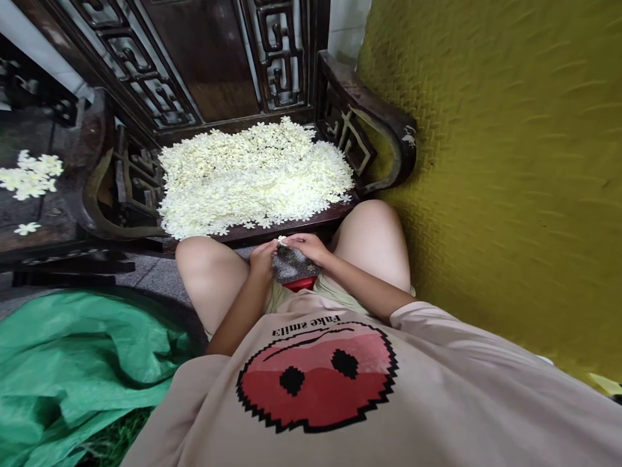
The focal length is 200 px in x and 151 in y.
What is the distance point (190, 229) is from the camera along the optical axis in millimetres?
513

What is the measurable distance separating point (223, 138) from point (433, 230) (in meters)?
0.671

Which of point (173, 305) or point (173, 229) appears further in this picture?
point (173, 305)

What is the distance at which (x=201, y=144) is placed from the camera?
0.603 m

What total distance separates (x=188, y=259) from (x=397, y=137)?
500 mm

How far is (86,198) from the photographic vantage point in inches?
12.28

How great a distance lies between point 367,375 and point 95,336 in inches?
27.48

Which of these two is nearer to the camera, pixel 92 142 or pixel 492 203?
pixel 492 203

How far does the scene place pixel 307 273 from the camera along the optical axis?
33.22 inches

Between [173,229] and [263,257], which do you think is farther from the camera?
[173,229]

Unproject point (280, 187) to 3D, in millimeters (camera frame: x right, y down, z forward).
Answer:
(-80, -160, 528)

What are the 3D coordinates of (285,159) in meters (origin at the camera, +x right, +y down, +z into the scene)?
(-0.080, -0.301, 0.627)

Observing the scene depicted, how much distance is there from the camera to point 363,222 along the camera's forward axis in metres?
0.470

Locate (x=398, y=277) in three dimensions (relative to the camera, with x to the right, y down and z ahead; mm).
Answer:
(178, 120, 439)

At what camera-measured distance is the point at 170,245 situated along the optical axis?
53.0 centimetres

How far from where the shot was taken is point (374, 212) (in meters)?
0.462

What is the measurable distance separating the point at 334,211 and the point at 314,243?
0.202 m

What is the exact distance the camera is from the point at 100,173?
13.89 inches

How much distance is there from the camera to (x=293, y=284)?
0.536 metres

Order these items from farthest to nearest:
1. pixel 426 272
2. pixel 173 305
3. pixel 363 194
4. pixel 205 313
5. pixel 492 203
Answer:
1. pixel 173 305
2. pixel 363 194
3. pixel 426 272
4. pixel 205 313
5. pixel 492 203

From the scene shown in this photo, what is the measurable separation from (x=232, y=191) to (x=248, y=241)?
471mm

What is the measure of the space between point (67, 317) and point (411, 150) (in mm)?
972

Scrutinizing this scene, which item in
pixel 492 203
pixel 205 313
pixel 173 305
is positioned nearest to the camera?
pixel 492 203
